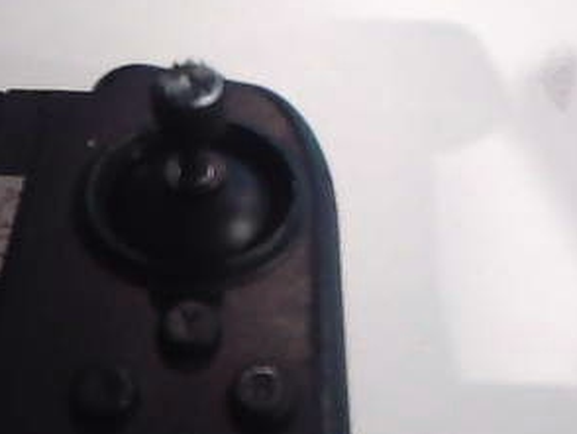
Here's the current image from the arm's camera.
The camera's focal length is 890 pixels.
how far is the twin stick at x=187, y=116 from the spot at x=534, y=289 in real life Answer: approx. 81 mm
how far is the spot at x=509, y=103 from the spot at x=352, y=346 in real life Answer: approx. 65 mm
how far is the spot at x=161, y=364 from the spot at x=106, y=360 in real life Answer: approx. 6 mm
how far is the spot at x=554, y=321 from the spot at x=146, y=24 in real life Answer: approx. 105 mm
In this image, which is closer: the spot at x=534, y=289 or the twin stick at x=187, y=116? Answer: the twin stick at x=187, y=116
Which is the closer of the two, the spot at x=554, y=321 or the spot at x=106, y=360? Answer: the spot at x=106, y=360
